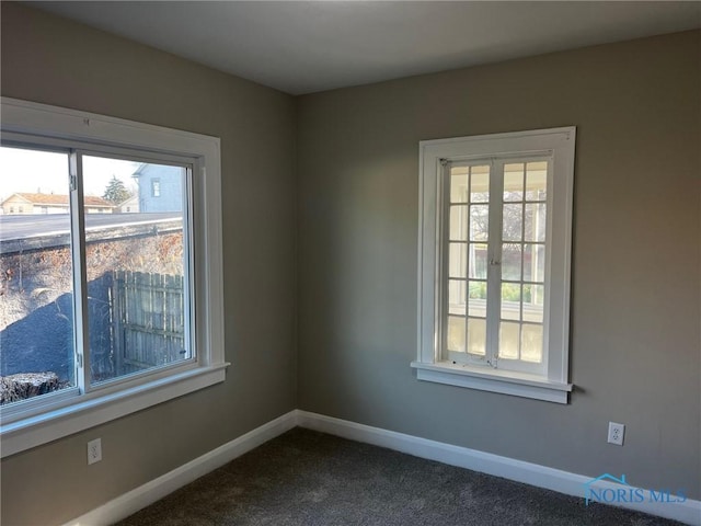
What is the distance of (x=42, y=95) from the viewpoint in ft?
6.93

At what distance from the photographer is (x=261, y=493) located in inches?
108

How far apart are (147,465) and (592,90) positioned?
122 inches

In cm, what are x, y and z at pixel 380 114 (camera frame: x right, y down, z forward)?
(20, -97, 321)

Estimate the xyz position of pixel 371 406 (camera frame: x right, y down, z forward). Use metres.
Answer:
(0.15, 0.99, 3.38)

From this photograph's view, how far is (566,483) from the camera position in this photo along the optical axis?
273 centimetres

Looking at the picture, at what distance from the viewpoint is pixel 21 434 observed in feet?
6.80

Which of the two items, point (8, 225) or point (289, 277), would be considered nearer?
point (8, 225)

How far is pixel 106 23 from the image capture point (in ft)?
7.35

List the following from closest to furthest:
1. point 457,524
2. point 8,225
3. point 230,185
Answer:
1. point 8,225
2. point 457,524
3. point 230,185

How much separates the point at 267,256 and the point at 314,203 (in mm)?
520

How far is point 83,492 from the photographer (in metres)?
2.34

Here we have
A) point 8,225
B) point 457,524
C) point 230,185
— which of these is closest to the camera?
point 8,225

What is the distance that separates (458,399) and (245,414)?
1.39 metres

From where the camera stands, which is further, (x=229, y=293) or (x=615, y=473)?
(x=229, y=293)

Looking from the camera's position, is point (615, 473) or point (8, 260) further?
point (615, 473)

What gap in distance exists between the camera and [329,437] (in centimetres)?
347

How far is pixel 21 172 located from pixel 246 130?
4.48 feet

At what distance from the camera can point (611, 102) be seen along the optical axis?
253cm

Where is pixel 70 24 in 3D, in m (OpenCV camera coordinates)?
(-1.25, -1.07, 2.20)

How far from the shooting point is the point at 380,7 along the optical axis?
2086mm

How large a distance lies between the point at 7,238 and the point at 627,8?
111 inches

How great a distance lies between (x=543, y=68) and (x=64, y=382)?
116 inches
